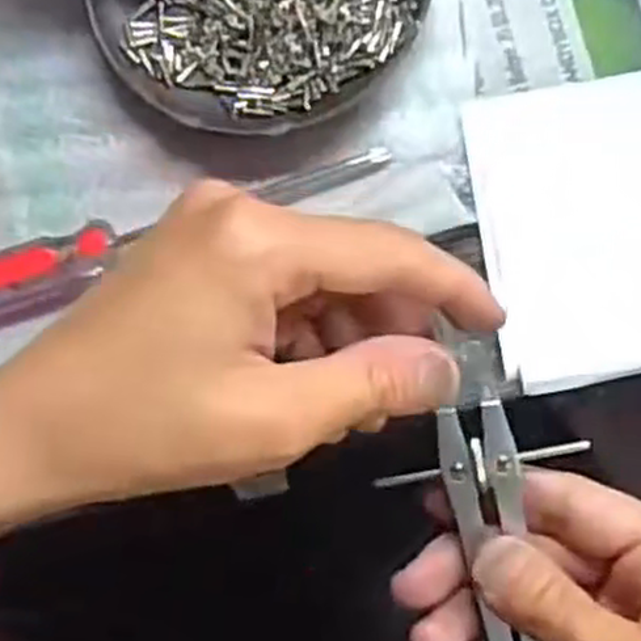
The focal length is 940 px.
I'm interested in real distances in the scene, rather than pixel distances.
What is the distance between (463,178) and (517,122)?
2.6 centimetres

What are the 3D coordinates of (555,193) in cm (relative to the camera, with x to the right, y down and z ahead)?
(8.0, -4.3, 31.7)

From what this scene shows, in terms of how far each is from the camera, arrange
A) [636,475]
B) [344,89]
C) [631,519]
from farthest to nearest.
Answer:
[636,475], [344,89], [631,519]

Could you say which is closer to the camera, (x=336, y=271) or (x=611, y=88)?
(x=336, y=271)

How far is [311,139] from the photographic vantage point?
12.53 inches

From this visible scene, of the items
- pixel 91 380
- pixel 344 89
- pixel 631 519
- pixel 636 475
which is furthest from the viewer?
pixel 636 475

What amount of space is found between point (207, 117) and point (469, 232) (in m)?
0.10

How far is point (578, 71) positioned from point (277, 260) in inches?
5.89

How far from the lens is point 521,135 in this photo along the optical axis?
0.31 m

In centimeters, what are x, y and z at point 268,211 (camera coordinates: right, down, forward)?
(-1.3, -2.6, 22.6)

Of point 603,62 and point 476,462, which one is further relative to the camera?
point 603,62

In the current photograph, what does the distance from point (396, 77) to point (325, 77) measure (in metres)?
0.03

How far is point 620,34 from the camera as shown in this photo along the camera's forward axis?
31.2 cm

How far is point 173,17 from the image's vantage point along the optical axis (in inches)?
12.69

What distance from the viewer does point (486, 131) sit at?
314 mm

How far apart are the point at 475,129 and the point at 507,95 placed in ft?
0.05

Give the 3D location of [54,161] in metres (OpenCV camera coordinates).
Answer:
(-0.096, -0.057, 0.338)

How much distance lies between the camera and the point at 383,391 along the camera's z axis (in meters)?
0.24

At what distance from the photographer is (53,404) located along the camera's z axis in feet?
0.72

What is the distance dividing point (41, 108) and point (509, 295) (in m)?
0.18

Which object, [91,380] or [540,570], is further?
[540,570]

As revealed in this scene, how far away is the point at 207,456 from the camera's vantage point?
220 millimetres

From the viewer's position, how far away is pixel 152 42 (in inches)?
12.60
